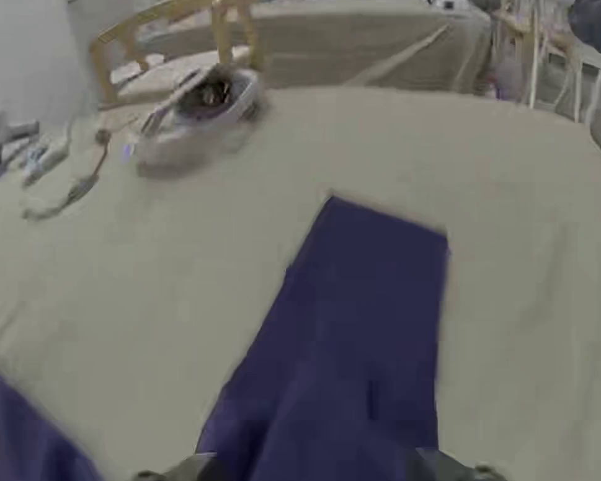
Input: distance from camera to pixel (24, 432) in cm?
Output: About 24.0 centimeters.
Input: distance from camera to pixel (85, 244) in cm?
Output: About 45.9 centimeters.
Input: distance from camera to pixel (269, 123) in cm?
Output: About 62.8 centimeters.
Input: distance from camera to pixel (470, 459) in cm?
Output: About 20.1 centimeters.
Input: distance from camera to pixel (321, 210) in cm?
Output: About 40.9 centimeters.
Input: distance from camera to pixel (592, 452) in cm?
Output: About 17.8 centimeters.
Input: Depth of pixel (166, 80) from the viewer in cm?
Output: It's roughly 114.4 centimeters from the lens.
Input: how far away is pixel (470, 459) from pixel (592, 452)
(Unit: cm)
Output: Roughly 11.2 centimeters.
